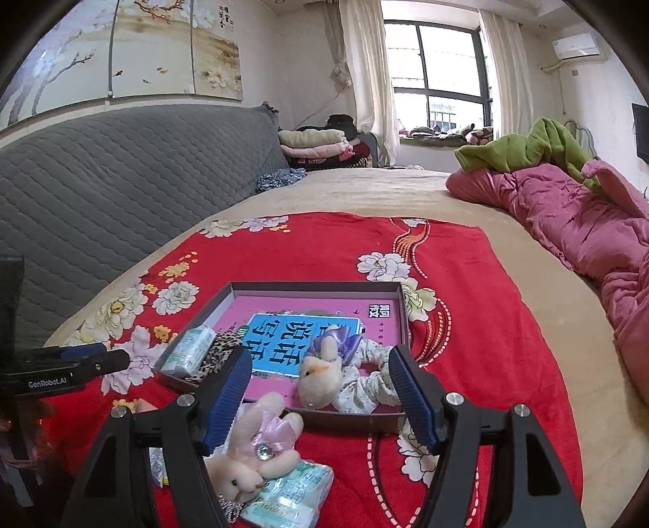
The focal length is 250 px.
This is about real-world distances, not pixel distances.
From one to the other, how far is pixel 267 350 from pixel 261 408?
15.2cm

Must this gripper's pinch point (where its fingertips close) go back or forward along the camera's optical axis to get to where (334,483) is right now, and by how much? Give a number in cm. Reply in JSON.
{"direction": "forward", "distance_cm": 4.0}

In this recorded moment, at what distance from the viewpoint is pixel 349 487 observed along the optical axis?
6.45 inches

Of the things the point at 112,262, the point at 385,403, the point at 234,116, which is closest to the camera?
the point at 385,403

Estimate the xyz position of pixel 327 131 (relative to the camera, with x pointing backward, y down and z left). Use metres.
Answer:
(-1.680, -1.189, -0.039)

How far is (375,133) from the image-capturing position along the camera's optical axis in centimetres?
225.2

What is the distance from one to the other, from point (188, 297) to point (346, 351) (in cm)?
34.8

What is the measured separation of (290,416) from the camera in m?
0.192

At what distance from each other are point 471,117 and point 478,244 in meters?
3.498

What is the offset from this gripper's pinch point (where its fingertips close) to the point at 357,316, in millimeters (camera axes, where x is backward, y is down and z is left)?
(-234, 11, -51)

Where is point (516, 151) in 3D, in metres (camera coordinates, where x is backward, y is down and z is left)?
(-0.640, -0.517, -0.757)

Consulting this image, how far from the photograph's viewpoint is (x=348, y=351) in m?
0.257

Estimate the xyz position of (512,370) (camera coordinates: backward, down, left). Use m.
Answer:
(-0.229, 0.107, -0.237)

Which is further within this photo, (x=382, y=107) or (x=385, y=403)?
(x=382, y=107)

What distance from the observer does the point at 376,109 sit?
2.079 metres

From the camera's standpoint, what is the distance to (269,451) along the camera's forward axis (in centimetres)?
16.0

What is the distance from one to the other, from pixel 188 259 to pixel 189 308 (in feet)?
0.712

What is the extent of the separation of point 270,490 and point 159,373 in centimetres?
20.5

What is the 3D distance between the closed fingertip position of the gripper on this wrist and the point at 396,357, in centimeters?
4.0

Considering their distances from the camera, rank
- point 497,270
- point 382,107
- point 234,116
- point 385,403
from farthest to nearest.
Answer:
point 382,107, point 234,116, point 497,270, point 385,403

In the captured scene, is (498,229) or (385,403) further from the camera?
(498,229)

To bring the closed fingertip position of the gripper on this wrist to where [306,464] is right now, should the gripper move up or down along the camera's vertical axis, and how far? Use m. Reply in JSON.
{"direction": "down", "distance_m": 0.117}

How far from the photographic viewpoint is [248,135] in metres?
1.289

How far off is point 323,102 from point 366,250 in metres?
2.581

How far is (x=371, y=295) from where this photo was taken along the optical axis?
1.284ft

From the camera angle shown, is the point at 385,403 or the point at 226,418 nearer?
the point at 226,418

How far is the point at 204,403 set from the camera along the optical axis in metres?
0.072
